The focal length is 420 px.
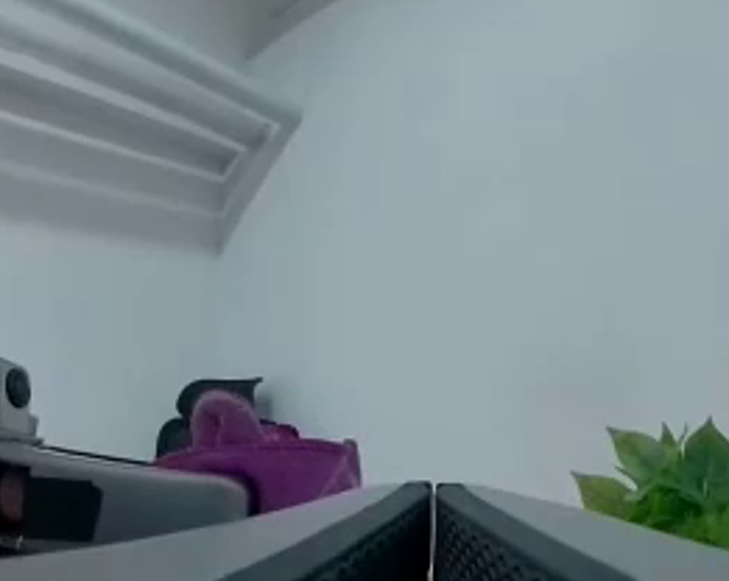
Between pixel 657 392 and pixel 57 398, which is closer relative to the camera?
pixel 657 392

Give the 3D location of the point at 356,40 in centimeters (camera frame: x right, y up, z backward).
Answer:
(-5.6, 93.4, -146.0)

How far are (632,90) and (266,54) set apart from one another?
165.5cm

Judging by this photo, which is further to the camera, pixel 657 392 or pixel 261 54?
pixel 261 54

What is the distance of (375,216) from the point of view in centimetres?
127.7

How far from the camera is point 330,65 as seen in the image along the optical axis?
1534 millimetres

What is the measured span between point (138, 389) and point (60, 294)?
1.423 feet

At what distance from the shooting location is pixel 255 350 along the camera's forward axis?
5.207 ft

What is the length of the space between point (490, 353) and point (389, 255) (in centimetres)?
42.0

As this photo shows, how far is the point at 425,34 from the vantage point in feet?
4.07

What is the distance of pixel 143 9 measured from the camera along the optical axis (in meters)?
1.59

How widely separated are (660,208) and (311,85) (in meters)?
1.35

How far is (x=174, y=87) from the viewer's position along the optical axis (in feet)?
4.59

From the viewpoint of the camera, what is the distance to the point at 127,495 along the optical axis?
0.414 feet

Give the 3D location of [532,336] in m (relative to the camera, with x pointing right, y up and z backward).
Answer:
(0.384, -0.108, -0.919)

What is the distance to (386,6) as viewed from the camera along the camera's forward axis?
1.38 metres

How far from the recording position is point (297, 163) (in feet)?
5.15

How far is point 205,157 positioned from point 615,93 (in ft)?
5.43

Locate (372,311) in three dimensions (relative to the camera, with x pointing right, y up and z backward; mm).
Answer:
(23, -61, -1244)

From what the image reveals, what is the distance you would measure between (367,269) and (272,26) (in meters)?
1.66

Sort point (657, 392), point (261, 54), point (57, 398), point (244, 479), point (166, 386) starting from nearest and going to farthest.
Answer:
point (244, 479) → point (657, 392) → point (57, 398) → point (166, 386) → point (261, 54)

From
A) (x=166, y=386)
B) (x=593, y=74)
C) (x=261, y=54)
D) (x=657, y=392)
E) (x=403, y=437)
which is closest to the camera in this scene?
(x=657, y=392)
